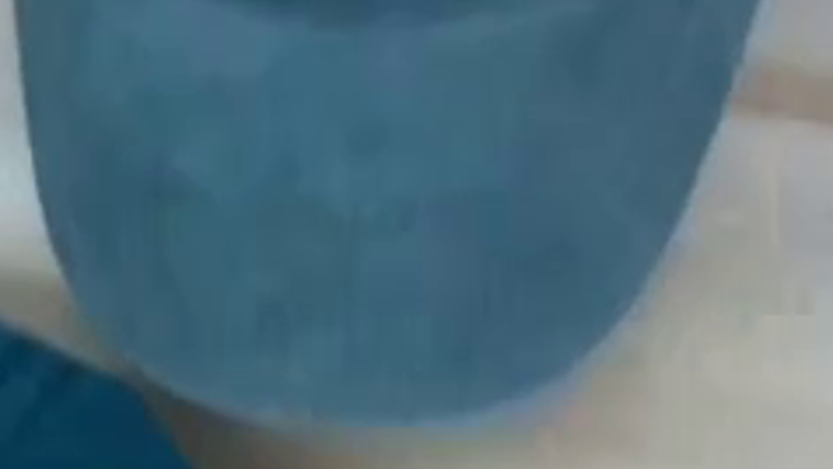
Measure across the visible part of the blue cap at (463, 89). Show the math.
Real size: about 13.9 cm
Endpoints: (26, 89), (729, 89)
Apparent size = 729 - 26 = 703 px
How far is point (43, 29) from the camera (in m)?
0.230
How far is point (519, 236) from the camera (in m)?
0.206
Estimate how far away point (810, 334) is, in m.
0.229
